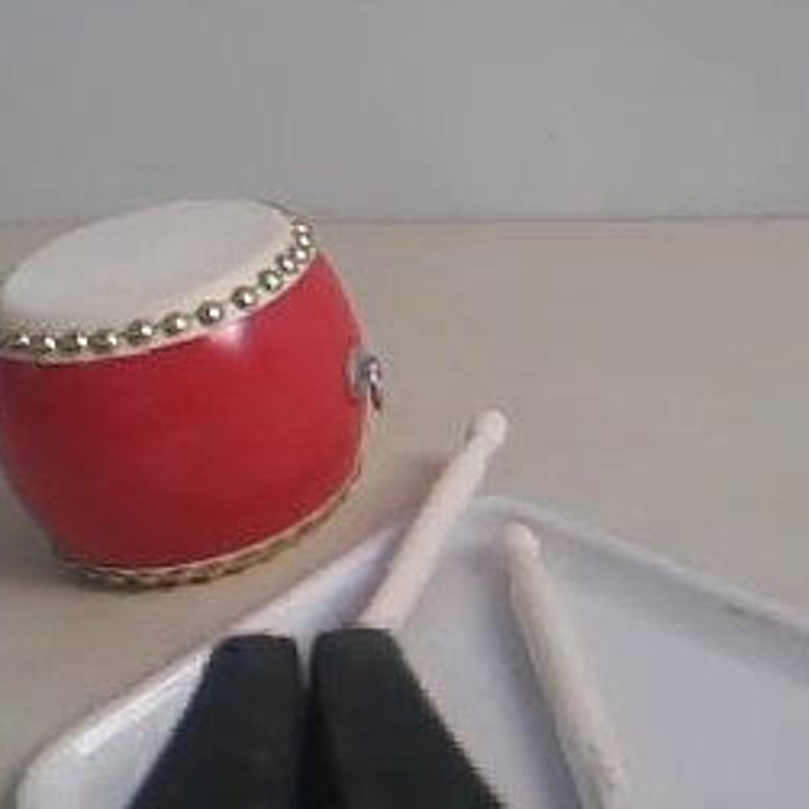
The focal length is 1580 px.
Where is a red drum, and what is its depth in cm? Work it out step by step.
Position in the image: (178, 372)
Edges: (3, 468), (353, 311)
Size in pixels = √((353 − 3)² + (468 − 311)²) = 384 px
Actual size ≈ 13.4 cm
Distance from the camera = focal length × actual size / size in pixels = 1580 × 13.4 / 384 = 55.1 cm
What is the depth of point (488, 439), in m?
0.568
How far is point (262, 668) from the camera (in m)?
0.107
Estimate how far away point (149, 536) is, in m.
0.541
